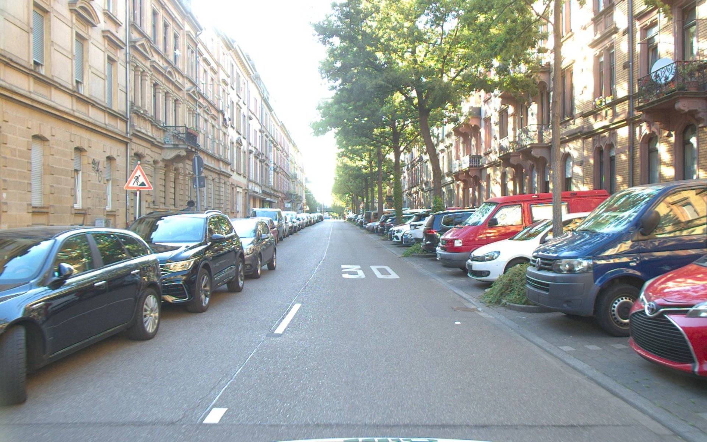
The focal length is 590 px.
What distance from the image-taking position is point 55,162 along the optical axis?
19.0 m

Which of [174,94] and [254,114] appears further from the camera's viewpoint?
[254,114]

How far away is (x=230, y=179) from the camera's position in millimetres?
49758

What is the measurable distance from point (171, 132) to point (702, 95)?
82.2 ft

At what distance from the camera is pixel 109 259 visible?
7054 millimetres

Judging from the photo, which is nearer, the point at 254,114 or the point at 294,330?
the point at 294,330

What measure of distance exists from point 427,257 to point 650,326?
1638 centimetres

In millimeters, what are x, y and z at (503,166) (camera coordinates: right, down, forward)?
(8768, -2926, 36010)

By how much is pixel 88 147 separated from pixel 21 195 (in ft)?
16.1

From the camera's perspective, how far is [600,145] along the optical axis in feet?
80.3

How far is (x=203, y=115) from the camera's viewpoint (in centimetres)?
4024

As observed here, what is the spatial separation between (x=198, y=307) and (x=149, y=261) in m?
2.06

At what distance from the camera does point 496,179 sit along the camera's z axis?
1585 inches

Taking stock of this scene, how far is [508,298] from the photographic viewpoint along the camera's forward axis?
34.2ft

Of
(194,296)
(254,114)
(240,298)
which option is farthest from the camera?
(254,114)

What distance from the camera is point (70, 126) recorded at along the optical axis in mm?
20181

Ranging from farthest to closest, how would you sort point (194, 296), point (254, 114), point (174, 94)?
point (254, 114) > point (174, 94) > point (194, 296)

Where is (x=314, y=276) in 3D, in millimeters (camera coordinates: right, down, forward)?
(-1187, 1485, 15678)

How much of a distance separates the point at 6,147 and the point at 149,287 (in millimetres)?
11201

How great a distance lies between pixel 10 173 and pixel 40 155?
2126 mm

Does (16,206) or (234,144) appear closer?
(16,206)

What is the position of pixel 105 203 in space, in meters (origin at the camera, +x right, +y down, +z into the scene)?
(-9.88, -0.50, 23.12)

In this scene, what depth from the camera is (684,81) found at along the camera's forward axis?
1920cm
